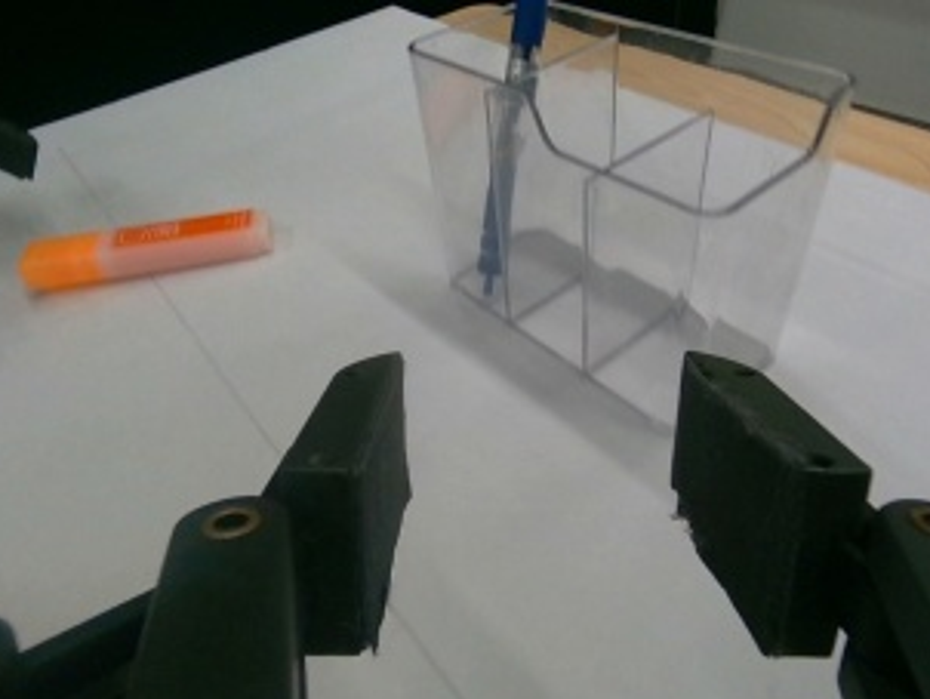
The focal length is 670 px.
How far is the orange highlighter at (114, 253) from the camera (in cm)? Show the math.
Actual size ≈ 11.5 cm
Edges: (20, 269), (269, 227)
Size in pixels = √((269 − 20)² + (269 − 227)²) = 253 px
Depth = focal length × actual size / size in pixels = 670 × 11.5 / 253 = 30.5 cm
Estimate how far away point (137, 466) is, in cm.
23.8
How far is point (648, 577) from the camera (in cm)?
18.9
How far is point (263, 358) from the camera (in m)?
0.273
